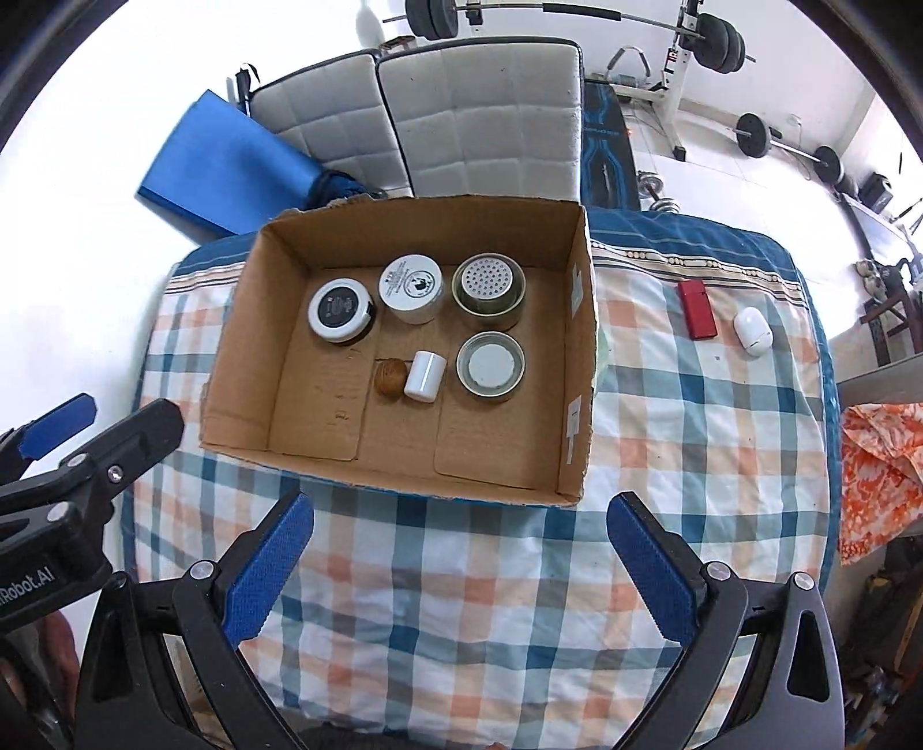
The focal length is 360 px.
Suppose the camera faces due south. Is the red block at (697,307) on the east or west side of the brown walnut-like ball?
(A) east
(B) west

B

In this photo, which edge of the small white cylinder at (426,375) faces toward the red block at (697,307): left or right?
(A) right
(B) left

A

